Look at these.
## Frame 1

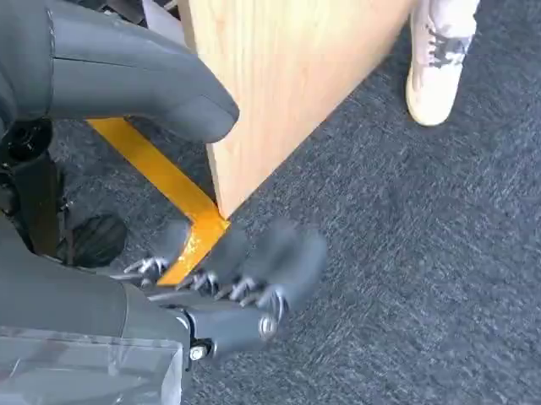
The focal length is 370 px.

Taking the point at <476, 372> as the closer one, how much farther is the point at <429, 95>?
136 millimetres

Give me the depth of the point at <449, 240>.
775 millimetres

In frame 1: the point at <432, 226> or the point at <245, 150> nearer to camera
The point at <245, 150>

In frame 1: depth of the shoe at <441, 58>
775 millimetres

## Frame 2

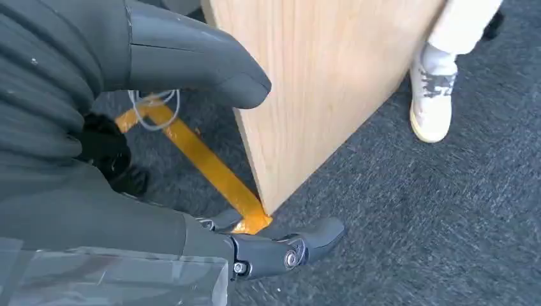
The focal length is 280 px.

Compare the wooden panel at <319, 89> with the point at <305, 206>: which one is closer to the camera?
The wooden panel at <319, 89>

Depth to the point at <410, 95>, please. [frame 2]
879 millimetres

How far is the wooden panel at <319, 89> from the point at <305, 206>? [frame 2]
384 millimetres

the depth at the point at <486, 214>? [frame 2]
695 millimetres

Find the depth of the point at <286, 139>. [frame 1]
705 millimetres

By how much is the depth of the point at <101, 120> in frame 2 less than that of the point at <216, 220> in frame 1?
401 millimetres

